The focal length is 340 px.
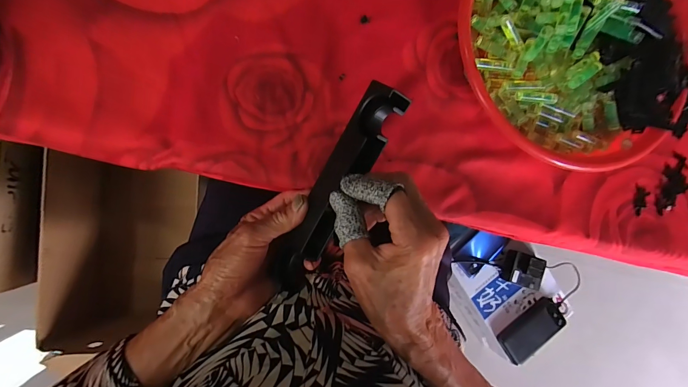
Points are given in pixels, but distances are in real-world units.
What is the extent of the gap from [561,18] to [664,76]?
11.2 cm

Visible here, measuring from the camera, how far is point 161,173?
78.1 centimetres

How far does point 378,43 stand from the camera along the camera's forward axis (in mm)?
325

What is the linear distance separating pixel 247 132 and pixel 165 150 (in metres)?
0.072

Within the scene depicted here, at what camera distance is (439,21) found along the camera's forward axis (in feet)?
1.099

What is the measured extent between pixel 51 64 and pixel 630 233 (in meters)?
0.572

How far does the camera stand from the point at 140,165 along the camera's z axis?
0.311m

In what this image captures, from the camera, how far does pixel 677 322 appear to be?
1.091m

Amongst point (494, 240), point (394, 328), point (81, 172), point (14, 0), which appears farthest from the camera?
point (494, 240)

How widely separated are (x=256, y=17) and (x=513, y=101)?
25.2 centimetres

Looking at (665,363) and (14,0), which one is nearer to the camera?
(14,0)

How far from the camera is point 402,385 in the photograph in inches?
10.55

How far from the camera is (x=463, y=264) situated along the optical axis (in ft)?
2.458

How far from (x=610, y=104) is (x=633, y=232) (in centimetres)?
13.8

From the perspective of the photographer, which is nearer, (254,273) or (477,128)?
(254,273)

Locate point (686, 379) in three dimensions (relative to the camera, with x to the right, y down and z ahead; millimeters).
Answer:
(1197, 649, 1194)

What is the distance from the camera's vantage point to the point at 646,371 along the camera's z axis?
1.313 metres

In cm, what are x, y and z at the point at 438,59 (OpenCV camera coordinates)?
(9.2, -13.2, 33.5)

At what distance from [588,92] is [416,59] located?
0.576 feet

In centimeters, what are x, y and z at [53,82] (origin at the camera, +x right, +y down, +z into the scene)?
(-24.2, -9.2, 28.4)

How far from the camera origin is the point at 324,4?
1.046 feet

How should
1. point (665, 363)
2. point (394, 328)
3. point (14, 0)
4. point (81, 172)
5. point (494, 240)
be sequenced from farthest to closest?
point (665, 363)
point (494, 240)
point (81, 172)
point (14, 0)
point (394, 328)
